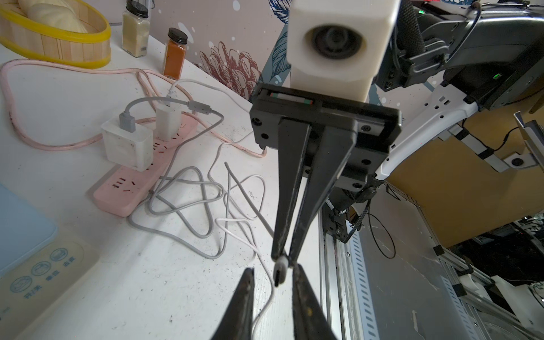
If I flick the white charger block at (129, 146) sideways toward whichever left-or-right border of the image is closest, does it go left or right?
left

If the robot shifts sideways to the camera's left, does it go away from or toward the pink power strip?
toward

